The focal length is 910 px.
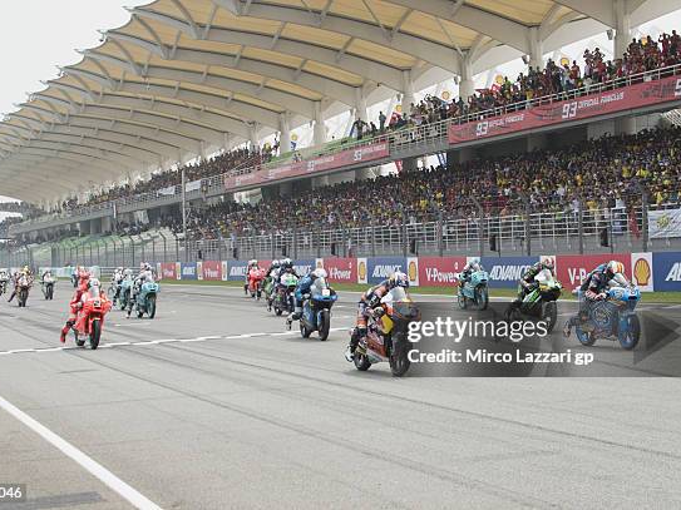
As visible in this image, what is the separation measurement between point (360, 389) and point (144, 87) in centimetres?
5041

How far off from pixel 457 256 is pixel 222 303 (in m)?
7.81

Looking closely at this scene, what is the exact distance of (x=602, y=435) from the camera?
700 cm

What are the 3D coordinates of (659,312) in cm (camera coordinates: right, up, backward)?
(628, -114, -1815)

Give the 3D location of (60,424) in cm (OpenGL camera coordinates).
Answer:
(-257, -155, -834)

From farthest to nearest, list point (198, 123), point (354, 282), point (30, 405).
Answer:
point (198, 123), point (354, 282), point (30, 405)

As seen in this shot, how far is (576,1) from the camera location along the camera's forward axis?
34.5 meters

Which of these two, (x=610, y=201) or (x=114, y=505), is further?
(x=610, y=201)

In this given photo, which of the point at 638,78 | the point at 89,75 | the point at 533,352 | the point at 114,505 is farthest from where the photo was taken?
the point at 89,75

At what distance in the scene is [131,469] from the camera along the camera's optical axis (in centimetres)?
633

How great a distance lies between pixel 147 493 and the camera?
5.63 m

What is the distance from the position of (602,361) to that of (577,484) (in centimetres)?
616

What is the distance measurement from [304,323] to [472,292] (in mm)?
5151

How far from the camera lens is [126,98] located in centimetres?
6261

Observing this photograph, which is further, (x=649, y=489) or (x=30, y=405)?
(x=30, y=405)

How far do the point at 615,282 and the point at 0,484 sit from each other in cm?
909

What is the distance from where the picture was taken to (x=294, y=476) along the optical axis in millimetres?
5976

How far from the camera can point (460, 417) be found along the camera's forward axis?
7.94 meters

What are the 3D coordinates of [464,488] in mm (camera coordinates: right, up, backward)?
(752, -1414, -5554)

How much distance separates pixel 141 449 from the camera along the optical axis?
277 inches

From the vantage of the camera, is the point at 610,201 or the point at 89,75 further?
the point at 89,75

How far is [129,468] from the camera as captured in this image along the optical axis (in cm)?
636

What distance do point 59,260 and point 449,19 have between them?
47.6 metres
